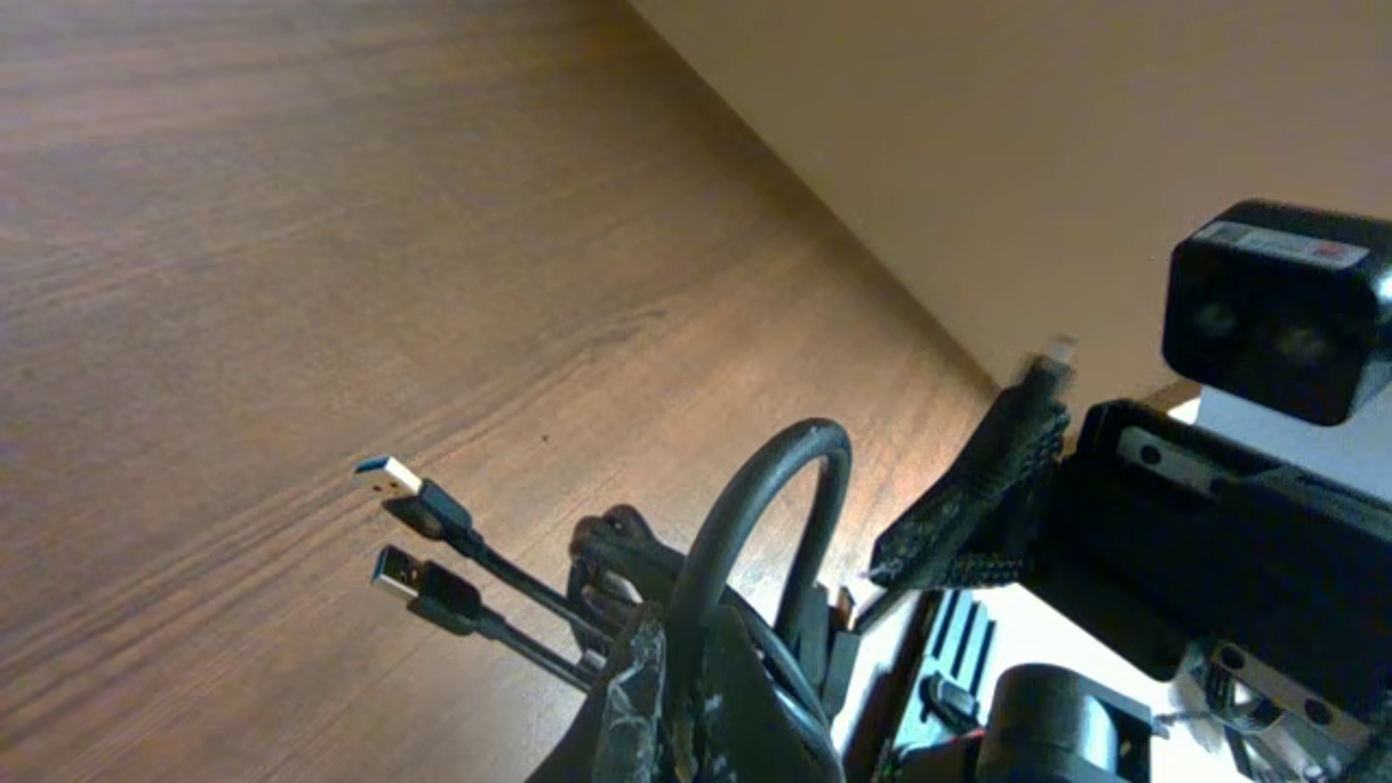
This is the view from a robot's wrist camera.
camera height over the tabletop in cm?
~37.5 centimetres

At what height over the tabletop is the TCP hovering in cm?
~29.4 centimetres

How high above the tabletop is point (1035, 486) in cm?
~27.2 centimetres

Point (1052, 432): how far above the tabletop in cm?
~28.6 centimetres

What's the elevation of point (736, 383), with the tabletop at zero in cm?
~0.0 centimetres

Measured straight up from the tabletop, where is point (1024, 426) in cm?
~28.5 centimetres

